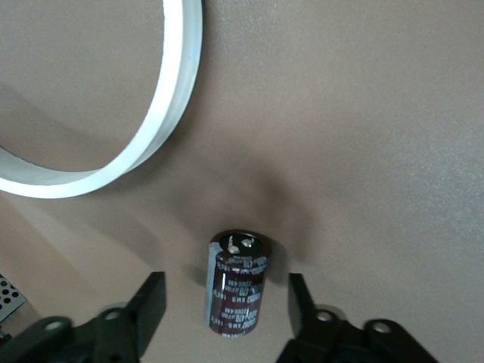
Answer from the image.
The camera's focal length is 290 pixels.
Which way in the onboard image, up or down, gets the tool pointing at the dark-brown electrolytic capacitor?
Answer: up
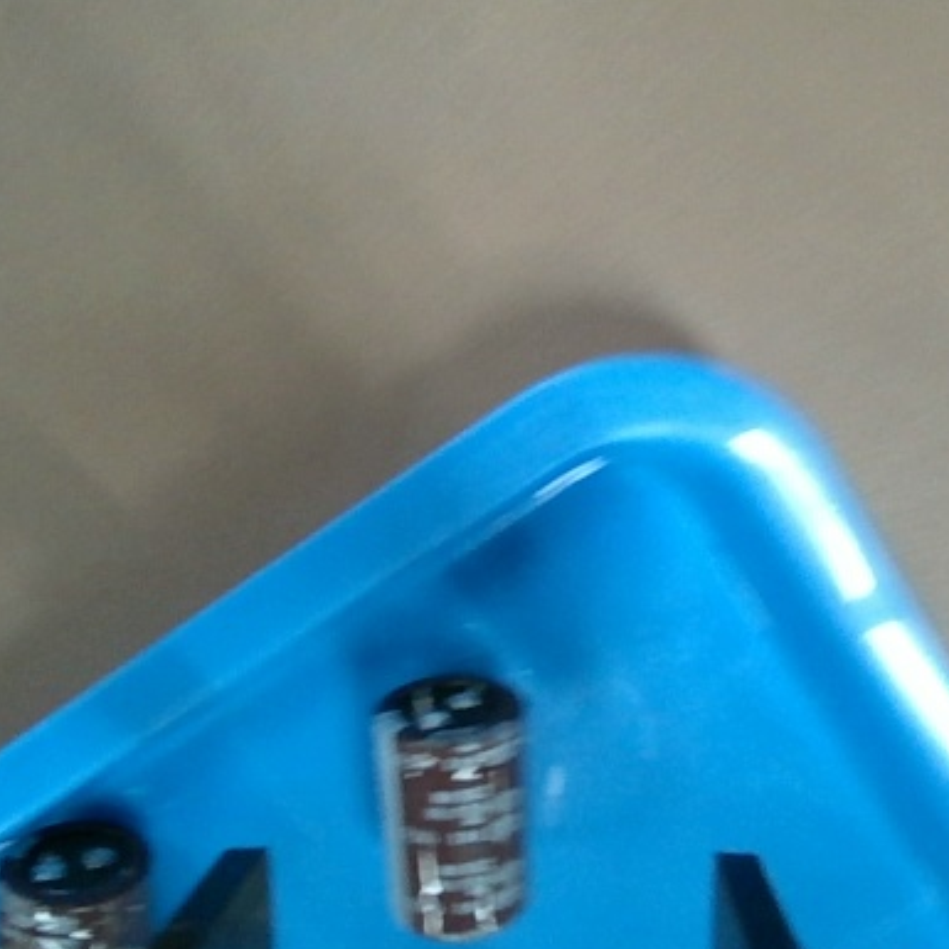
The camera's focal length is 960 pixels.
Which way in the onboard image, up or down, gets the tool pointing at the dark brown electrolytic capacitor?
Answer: up
